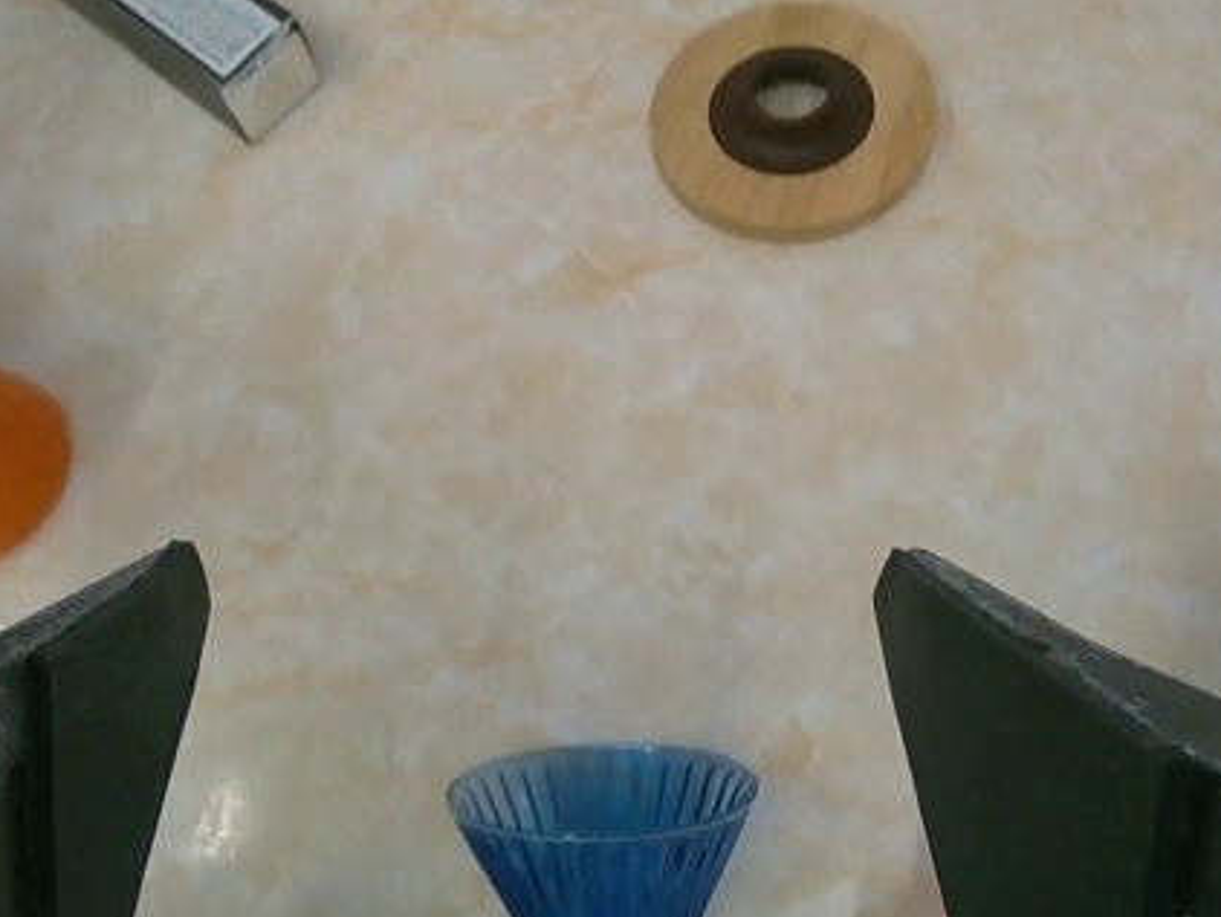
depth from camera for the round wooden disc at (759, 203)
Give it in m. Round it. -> about 0.46 m
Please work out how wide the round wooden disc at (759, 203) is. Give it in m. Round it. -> about 0.12 m
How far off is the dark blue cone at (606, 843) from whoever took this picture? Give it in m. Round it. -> about 0.31 m
